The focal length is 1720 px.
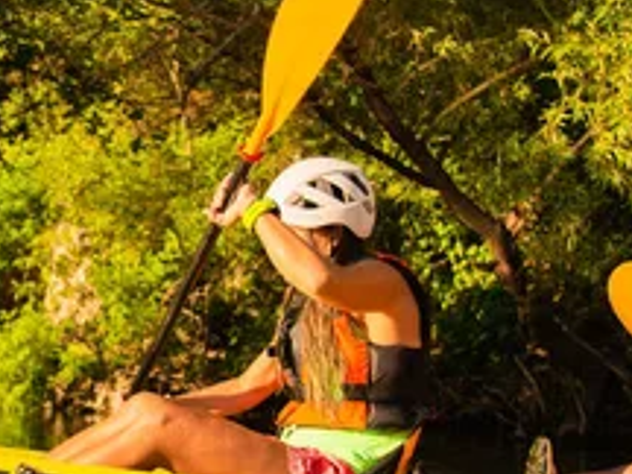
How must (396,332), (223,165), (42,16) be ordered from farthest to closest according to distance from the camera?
(223,165) > (42,16) > (396,332)

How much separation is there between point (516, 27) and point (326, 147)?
6.35ft

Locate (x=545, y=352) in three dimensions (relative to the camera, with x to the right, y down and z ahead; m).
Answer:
(1.80, 0.92, 13.93)

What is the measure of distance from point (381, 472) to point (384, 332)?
52 cm

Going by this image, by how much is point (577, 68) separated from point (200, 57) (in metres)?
2.83

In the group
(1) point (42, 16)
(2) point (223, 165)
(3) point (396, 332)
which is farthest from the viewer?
(2) point (223, 165)

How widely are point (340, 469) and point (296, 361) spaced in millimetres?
378

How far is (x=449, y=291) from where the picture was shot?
16065mm

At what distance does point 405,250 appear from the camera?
15.9m

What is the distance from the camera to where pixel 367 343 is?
5.52 metres

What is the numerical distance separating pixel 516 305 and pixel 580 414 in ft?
4.59

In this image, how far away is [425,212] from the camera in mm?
15310

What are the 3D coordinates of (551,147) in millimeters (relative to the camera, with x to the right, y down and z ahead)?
(1576, -599, 11958)

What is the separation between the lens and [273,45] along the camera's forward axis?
710cm

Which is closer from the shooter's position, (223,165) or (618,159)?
(618,159)

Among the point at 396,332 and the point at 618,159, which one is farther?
the point at 618,159

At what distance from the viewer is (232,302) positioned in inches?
680

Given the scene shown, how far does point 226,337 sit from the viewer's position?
58.0 feet

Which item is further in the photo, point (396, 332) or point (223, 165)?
point (223, 165)

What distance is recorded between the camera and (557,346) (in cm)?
1539

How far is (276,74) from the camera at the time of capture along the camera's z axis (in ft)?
23.1

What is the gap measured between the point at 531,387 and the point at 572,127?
6.89ft

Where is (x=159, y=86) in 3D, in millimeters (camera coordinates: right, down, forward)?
(-1162, -1122, 12826)
